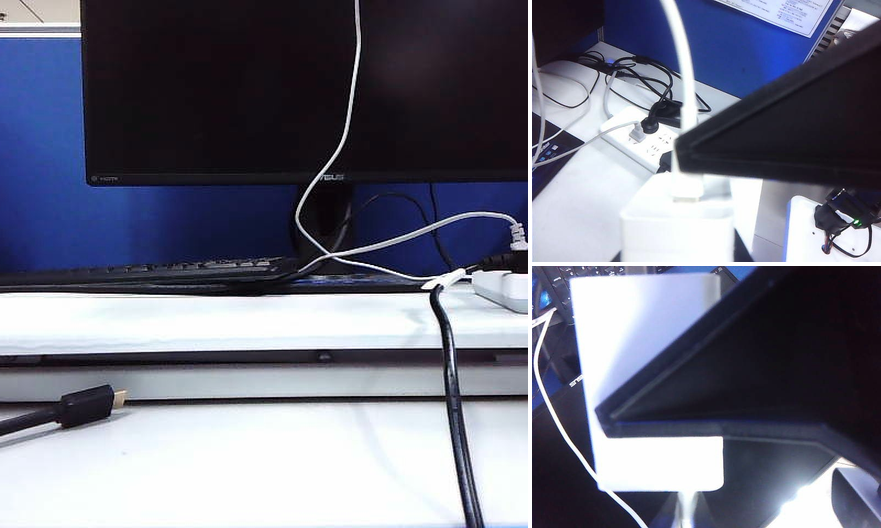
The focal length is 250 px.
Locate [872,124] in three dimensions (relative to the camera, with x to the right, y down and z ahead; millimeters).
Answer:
(39, -2, 60)

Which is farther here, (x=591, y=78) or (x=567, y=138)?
(x=591, y=78)

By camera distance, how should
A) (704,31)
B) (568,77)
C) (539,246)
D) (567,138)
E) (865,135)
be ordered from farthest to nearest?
(704,31) > (568,77) > (567,138) > (539,246) > (865,135)

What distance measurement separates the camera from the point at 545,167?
417mm

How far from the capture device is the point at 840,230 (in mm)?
509

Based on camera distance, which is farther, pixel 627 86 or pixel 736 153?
pixel 627 86

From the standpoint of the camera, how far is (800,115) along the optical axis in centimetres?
6.3

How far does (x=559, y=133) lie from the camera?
0.465m

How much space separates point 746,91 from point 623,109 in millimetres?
391

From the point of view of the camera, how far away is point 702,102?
70.5cm

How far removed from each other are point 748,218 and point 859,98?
50.0cm

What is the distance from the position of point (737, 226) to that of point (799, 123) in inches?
18.98

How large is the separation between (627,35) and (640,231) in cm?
80.6

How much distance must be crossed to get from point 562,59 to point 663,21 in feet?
0.924

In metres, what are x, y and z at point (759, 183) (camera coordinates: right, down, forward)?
(0.115, 0.122, 0.586)

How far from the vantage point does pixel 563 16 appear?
1.274 feet

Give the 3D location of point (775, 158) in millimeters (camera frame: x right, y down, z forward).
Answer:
(17, 7, 66)

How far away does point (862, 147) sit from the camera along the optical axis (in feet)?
0.198

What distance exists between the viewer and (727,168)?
0.071 metres

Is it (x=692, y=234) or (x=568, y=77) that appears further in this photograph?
(x=568, y=77)

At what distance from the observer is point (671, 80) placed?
56.1cm

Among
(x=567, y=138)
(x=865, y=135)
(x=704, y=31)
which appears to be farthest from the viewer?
(x=704, y=31)

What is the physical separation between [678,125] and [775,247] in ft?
3.465
